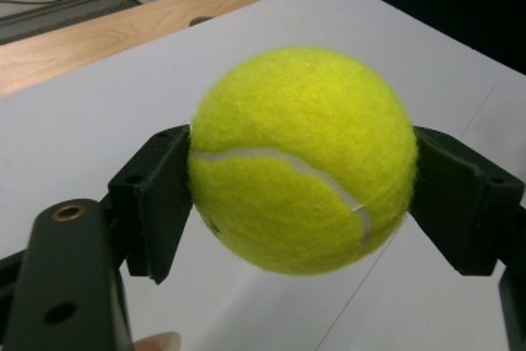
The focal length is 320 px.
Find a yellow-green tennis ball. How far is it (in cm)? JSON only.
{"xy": [304, 149], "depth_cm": 7.8}
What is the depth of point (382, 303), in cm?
20.3
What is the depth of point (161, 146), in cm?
9.2
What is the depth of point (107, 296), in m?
0.053
